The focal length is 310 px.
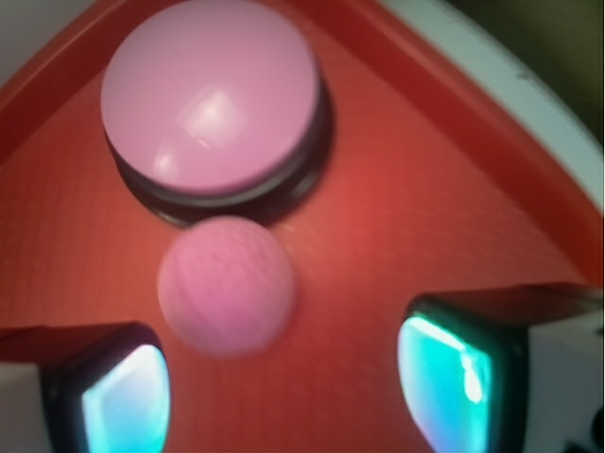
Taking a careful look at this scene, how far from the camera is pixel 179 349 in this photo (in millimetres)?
115

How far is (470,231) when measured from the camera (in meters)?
0.122

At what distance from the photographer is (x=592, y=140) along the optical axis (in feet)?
0.439

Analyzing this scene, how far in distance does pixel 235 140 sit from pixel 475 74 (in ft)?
0.402

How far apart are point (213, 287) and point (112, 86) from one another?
0.075 metres

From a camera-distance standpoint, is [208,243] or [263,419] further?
[263,419]

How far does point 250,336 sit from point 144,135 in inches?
2.73

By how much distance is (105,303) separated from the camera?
11.8 centimetres

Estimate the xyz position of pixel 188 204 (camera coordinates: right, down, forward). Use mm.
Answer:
(-32, -9, 102)

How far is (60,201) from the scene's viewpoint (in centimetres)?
12.6

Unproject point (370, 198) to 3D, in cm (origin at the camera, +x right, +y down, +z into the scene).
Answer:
(3.3, -1.3, 12.5)

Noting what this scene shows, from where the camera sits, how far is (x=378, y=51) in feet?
0.417

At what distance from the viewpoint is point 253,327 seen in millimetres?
90

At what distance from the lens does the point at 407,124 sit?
130mm

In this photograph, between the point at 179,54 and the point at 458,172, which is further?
the point at 458,172

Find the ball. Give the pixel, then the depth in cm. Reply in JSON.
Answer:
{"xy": [225, 298], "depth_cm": 8.7}

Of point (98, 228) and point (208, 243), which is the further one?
point (98, 228)

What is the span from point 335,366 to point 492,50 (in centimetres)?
16.3
